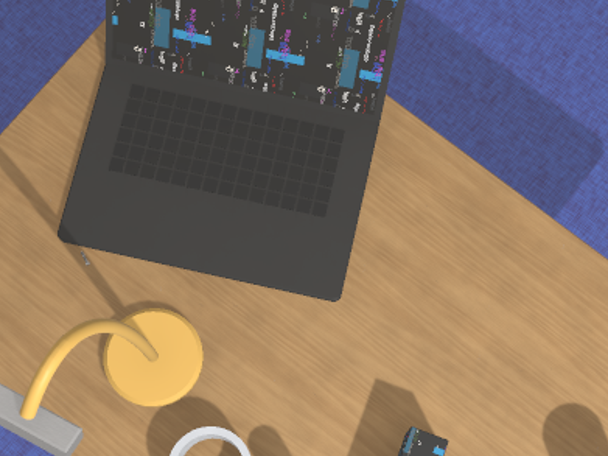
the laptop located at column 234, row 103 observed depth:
1.48 meters
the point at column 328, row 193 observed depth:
1.45 meters
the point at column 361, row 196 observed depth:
1.45 meters
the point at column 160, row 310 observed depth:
1.41 meters
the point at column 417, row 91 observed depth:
2.50 meters
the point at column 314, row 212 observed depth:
1.44 meters
